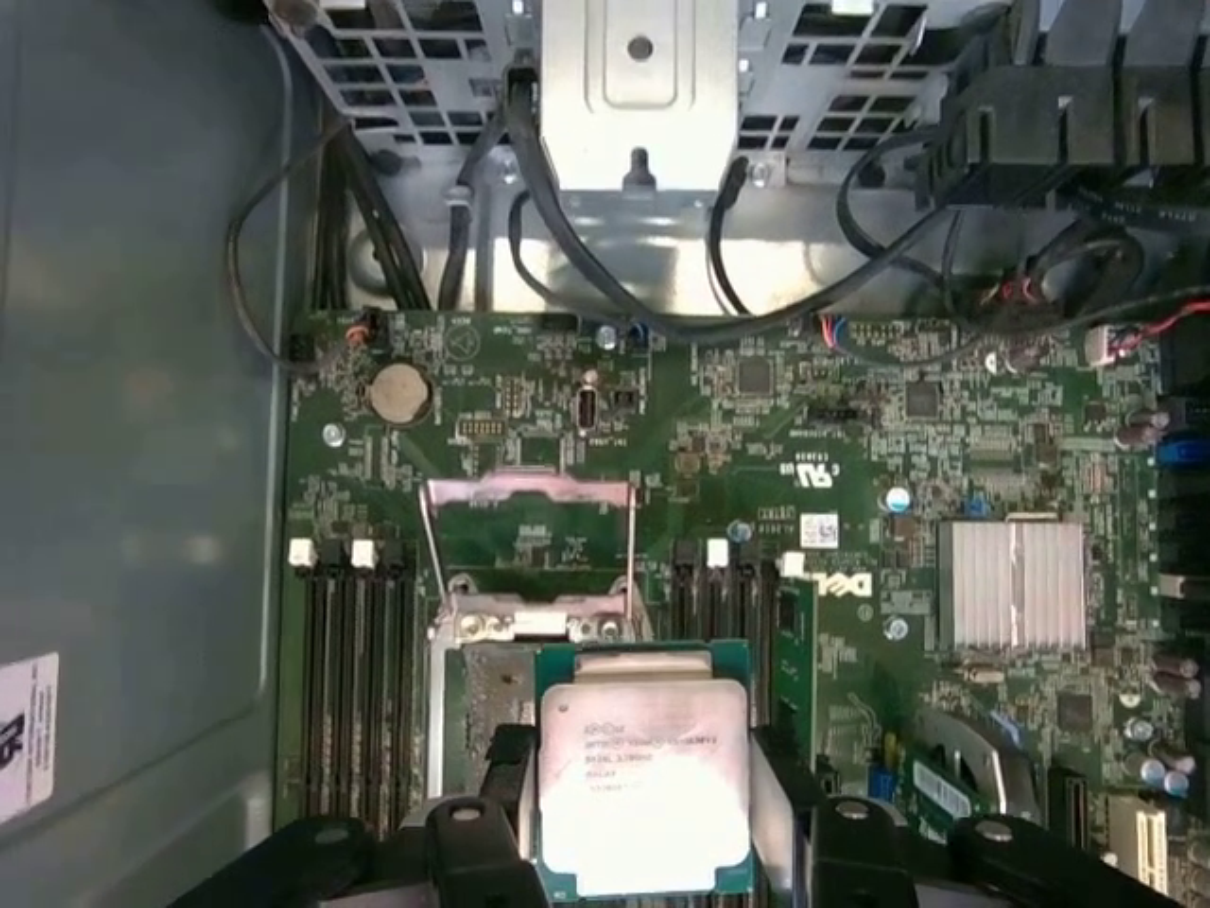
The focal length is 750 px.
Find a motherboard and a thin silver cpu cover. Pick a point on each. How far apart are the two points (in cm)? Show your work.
Motherboard: at (921, 543), depth ~ 25.7 cm
Thin silver cpu cover: at (639, 761), depth ~ 14.9 cm
Difference across the image ~ 10.7 cm
Depth difference = 25.7 - 14.9 = 10.8 cm
Distance = sqrt(difference across the image**2 + depth difference**2) = sqrt(10.7**2 + 10.8**2) = 15.2 cm
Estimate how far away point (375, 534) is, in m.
0.259
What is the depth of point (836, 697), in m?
0.254
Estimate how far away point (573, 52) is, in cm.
18.4
